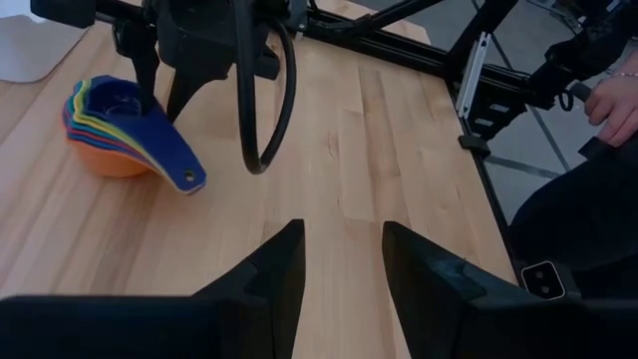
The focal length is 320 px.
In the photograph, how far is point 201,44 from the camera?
8.32 inches

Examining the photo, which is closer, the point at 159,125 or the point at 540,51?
the point at 159,125

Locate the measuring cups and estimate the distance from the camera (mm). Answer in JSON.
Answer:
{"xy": [111, 127], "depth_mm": 272}

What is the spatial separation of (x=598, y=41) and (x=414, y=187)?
486mm

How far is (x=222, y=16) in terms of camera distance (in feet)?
0.753

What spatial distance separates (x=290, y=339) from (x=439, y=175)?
0.448m

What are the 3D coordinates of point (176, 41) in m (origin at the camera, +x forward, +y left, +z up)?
(0.205, 0.092, 0.090)

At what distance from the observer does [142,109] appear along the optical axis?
11.39 inches

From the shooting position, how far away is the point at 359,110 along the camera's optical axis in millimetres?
507

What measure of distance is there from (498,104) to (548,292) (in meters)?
0.458

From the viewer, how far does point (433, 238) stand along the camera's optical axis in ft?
1.354

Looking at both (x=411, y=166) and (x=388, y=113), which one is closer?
(x=411, y=166)

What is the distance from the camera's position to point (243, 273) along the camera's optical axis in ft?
0.220

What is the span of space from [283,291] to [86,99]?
29.9cm

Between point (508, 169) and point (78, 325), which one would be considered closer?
point (78, 325)

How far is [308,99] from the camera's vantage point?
482 mm

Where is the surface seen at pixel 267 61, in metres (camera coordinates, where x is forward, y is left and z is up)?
(0.300, 0.050, 0.113)

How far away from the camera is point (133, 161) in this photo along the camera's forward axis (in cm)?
31.0
